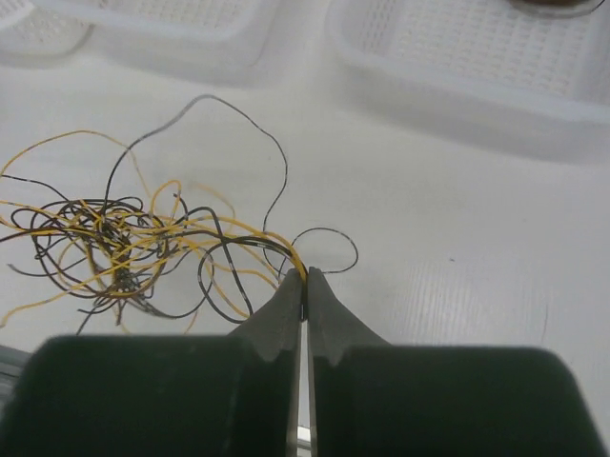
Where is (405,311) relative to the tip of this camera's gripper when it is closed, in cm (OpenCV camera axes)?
(9.6, 5.7, 20.5)

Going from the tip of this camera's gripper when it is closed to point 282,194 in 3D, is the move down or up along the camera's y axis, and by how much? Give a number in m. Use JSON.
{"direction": "up", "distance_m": 0.059}

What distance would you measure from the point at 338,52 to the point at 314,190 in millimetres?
138

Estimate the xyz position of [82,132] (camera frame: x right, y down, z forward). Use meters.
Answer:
(-0.276, -0.124, 0.454)

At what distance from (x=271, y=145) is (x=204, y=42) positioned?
0.12 meters

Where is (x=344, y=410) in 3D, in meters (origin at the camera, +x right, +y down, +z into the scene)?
(0.004, 0.018, 0.037)

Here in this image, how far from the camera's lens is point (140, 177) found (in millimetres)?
430

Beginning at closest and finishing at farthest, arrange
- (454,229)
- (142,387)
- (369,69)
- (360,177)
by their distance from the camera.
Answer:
1. (142,387)
2. (369,69)
3. (454,229)
4. (360,177)

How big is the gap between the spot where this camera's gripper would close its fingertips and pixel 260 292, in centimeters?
24.2

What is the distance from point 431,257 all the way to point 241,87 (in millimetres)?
280

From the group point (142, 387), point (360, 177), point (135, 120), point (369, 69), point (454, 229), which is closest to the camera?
point (142, 387)

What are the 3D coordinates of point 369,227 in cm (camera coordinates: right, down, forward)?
(6.3, -0.6, 37.3)

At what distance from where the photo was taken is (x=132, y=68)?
456 mm

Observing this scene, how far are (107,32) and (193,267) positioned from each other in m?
0.33

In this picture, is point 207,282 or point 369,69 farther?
point 207,282

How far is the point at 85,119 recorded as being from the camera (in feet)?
1.50

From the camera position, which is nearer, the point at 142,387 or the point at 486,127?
the point at 142,387

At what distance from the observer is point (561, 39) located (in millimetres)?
364

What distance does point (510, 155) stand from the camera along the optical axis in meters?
0.36

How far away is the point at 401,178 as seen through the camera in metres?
0.38

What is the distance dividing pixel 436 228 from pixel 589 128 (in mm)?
173

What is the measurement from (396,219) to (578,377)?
20.9cm

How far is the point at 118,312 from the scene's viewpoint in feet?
1.34

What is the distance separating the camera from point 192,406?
1.20 inches

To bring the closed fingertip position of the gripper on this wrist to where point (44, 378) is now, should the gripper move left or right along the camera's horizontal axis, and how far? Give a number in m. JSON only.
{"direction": "left", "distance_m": 0.022}

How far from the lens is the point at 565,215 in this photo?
0.34 meters

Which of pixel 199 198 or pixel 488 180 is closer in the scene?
pixel 488 180
